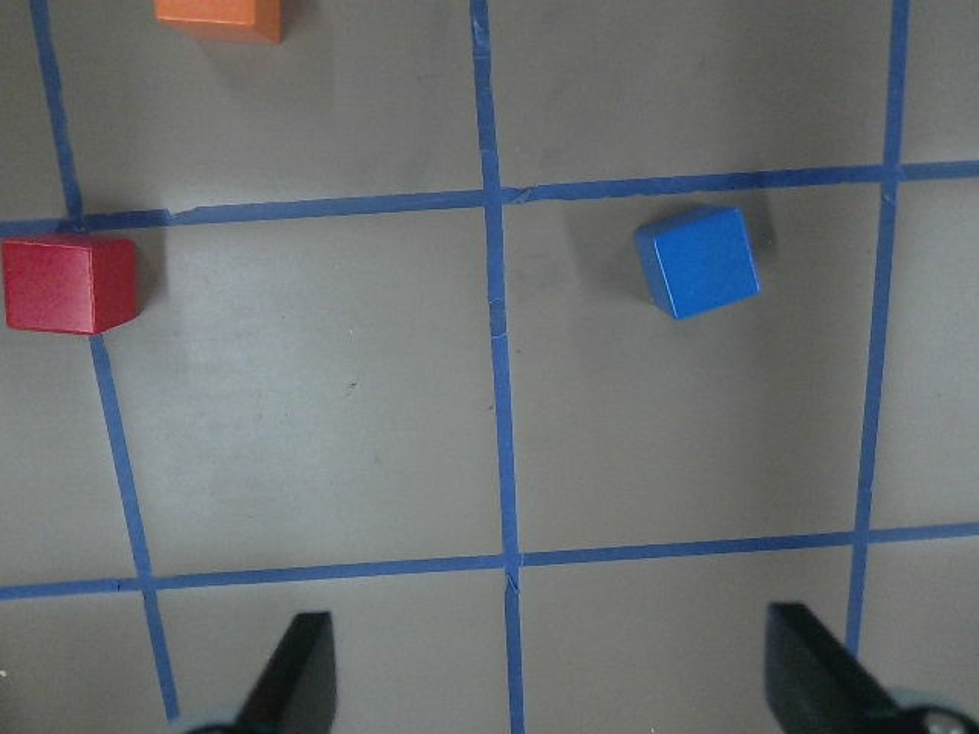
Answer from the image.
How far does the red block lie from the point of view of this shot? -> Depth: 14.9 inches.
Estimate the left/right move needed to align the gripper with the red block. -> That's 9.4 inches left.
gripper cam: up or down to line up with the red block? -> I'd say up.
